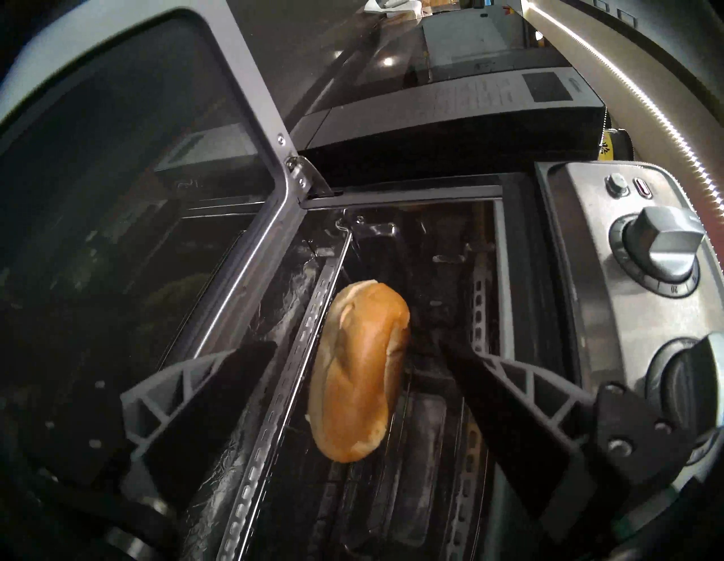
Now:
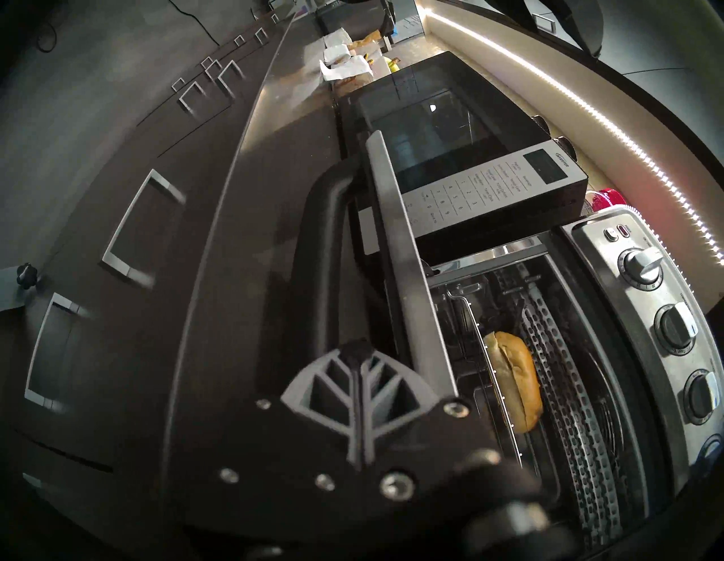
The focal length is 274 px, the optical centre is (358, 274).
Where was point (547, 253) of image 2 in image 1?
[499, 200]
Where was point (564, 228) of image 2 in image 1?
[539, 165]
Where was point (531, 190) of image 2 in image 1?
[508, 106]
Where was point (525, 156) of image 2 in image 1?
[524, 76]
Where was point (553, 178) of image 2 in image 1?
[549, 98]
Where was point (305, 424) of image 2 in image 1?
on the gripper
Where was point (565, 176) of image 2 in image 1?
[569, 98]
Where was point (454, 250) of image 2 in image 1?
[381, 176]
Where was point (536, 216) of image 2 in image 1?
[513, 152]
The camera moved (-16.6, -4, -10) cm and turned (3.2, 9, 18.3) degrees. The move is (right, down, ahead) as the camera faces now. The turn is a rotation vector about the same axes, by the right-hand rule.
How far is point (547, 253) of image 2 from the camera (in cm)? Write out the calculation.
Match in image 1: (499, 200)
Lens distortion: too large to triangulate
Depth: about 29.1 cm
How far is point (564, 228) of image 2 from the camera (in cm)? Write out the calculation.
Match in image 1: (539, 165)
Lens distortion: too large to triangulate
Depth: about 28.4 cm
